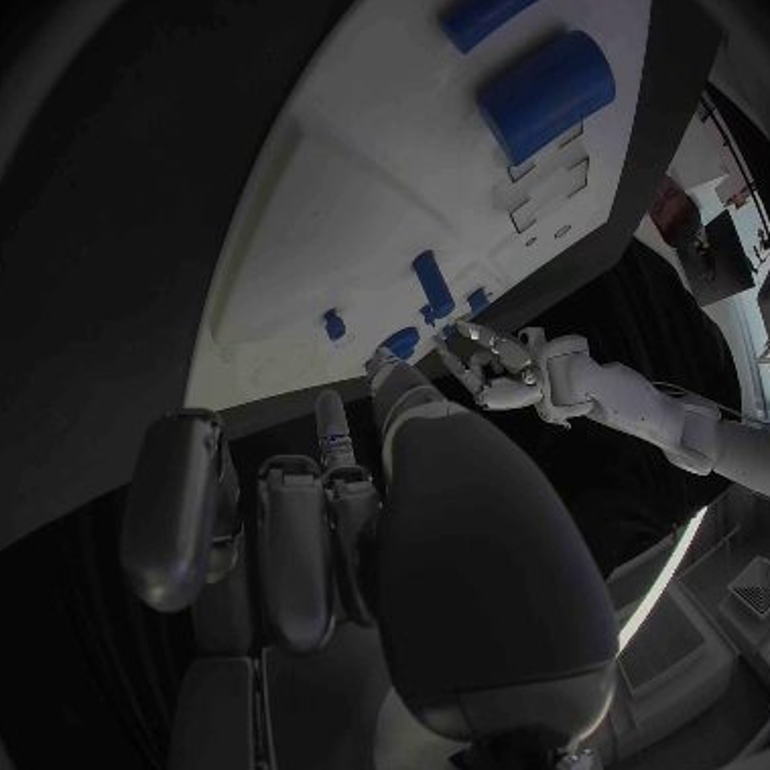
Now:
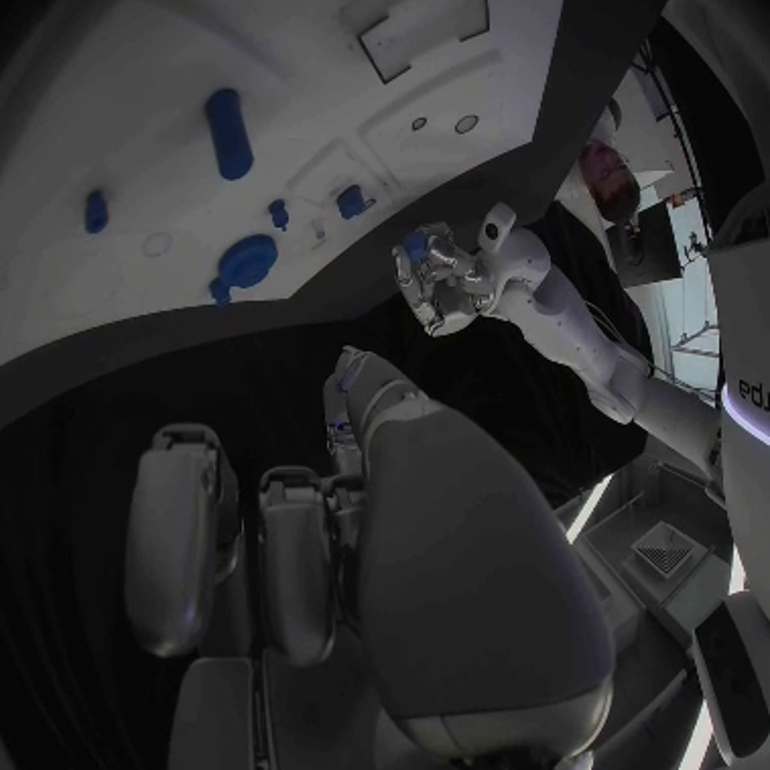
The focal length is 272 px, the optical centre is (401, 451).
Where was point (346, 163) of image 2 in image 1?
[479, 276]
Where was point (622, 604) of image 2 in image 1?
[716, 651]
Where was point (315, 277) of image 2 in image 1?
[436, 349]
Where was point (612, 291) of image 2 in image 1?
[690, 316]
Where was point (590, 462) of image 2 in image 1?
[682, 495]
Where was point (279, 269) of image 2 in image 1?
[414, 347]
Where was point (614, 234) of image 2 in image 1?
[684, 256]
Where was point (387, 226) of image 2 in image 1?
[495, 305]
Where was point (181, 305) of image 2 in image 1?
[342, 379]
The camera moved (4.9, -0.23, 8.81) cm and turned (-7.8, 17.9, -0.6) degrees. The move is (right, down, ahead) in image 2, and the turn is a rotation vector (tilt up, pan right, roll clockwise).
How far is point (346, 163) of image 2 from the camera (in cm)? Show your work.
Match in image 1: (479, 276)
Lens distortion: too large to triangulate
Depth ≈ 17.3 cm
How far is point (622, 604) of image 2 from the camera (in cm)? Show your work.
Match in image 1: (716, 651)
Lens distortion: too large to triangulate
Depth ≈ 195.2 cm
